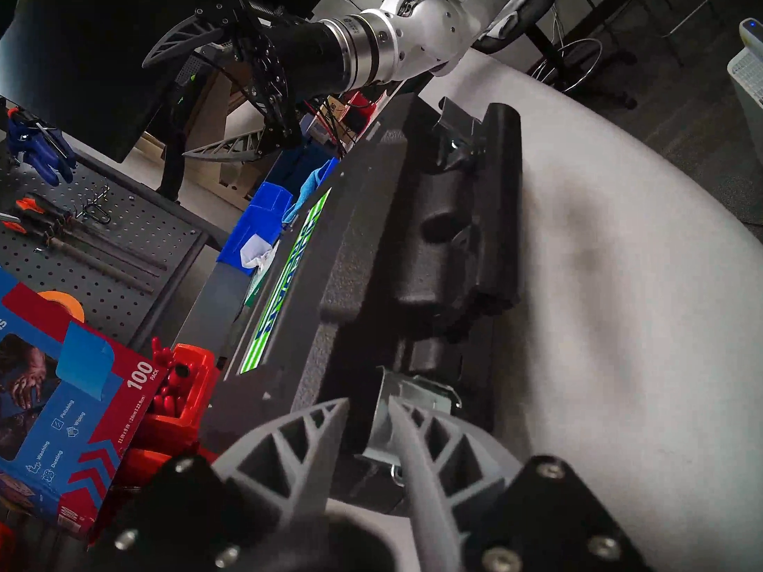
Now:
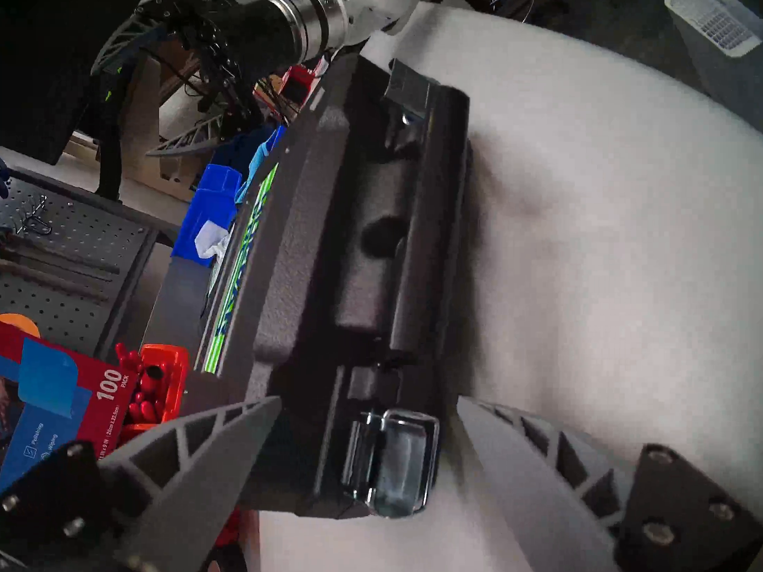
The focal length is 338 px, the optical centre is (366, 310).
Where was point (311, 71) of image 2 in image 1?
[372, 103]
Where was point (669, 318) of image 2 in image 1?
[629, 422]
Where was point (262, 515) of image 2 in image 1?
hidden
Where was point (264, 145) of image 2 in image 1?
[316, 172]
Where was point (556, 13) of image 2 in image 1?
[623, 64]
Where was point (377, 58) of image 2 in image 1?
[429, 98]
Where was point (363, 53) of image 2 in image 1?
[420, 94]
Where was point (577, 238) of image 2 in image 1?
[566, 327]
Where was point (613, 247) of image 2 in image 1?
[596, 343]
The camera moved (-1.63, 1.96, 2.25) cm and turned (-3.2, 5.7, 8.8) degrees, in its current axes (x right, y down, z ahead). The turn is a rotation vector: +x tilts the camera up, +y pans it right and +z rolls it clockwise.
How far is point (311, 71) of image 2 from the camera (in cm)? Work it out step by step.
In image 1: (372, 103)
Lens distortion: too large to triangulate
Depth by eye ≈ 82.8 cm
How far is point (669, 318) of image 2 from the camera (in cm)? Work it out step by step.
In image 1: (629, 422)
Lens distortion: too large to triangulate
Depth by eye ≈ 11.4 cm
